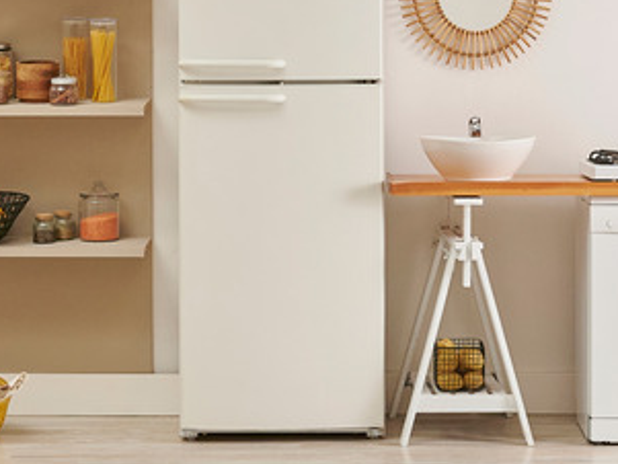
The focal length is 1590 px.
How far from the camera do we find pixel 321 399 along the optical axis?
15.8 ft

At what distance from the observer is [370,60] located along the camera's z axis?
4.67 m

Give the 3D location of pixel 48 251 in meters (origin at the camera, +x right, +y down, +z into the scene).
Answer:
(-0.81, 0.06, 4.97)

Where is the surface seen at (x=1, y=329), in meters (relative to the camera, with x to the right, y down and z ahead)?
(-1.04, 0.33, 5.36)

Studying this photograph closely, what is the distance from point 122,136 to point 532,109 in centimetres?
135

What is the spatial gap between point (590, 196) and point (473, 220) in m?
0.60

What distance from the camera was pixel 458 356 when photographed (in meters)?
4.87

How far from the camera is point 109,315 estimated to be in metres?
5.33

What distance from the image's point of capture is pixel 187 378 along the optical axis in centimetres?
483

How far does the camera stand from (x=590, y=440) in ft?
15.8

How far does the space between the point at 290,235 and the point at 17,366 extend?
46.4 inches

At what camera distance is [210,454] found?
4.73 meters

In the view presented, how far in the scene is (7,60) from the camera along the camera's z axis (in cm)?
506

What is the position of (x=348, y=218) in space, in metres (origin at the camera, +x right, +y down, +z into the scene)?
(0.12, -0.04, 4.75)

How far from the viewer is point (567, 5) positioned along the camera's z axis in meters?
5.13

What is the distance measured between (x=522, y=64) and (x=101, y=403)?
1.78m

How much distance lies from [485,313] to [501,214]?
422 mm

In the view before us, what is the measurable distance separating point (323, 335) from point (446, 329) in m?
0.61
